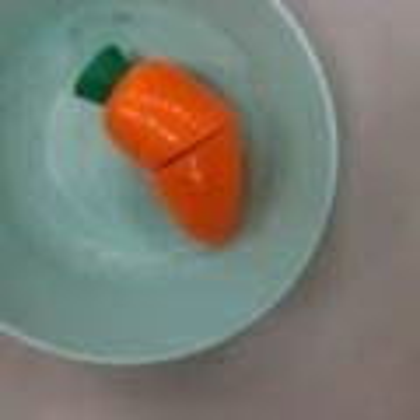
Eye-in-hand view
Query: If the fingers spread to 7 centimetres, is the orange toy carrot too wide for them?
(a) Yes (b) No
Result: (b)
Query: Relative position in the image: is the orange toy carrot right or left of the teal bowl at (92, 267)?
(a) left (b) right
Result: (b)
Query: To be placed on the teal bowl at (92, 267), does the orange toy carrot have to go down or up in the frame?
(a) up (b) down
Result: (b)
